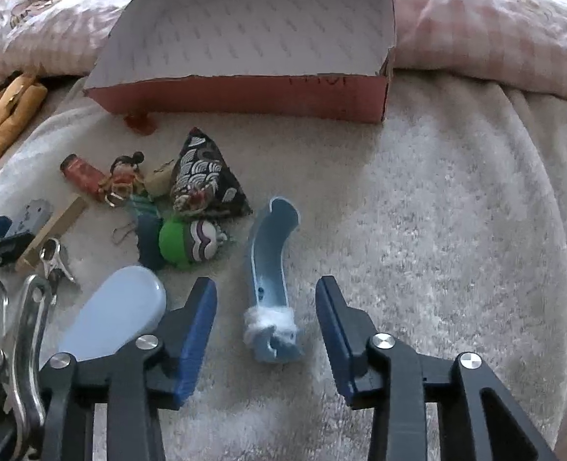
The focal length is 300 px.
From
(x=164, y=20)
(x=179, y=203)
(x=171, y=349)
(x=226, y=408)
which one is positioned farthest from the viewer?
(x=164, y=20)

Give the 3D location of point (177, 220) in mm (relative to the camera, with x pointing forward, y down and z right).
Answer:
(150, -5, -55)

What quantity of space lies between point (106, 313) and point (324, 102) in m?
0.19

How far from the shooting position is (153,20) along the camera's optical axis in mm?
283

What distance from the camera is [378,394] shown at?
0.226 ft

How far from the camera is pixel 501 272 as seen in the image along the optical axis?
0.13 metres

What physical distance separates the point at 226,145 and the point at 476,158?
179 mm

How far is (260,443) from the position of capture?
101 mm

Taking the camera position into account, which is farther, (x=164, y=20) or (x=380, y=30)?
(x=164, y=20)

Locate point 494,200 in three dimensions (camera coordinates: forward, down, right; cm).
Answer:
(15.2, -1.6, 13.1)

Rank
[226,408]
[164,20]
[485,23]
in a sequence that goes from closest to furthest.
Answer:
[226,408] < [485,23] < [164,20]

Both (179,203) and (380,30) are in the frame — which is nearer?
(179,203)

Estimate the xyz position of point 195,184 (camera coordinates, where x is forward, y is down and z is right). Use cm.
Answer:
(14.1, -2.2, -4.3)

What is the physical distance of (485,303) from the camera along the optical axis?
125 millimetres

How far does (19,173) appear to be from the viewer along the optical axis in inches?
9.41

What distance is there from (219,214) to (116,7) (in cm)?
42.6

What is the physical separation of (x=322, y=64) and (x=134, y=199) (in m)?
0.18

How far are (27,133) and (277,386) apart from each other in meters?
0.48

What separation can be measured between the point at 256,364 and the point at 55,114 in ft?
1.38

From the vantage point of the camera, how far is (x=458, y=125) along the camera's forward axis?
0.629ft

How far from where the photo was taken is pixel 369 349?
0.257 feet

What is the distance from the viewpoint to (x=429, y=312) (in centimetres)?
12.8

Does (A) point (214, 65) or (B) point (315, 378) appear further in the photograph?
(A) point (214, 65)
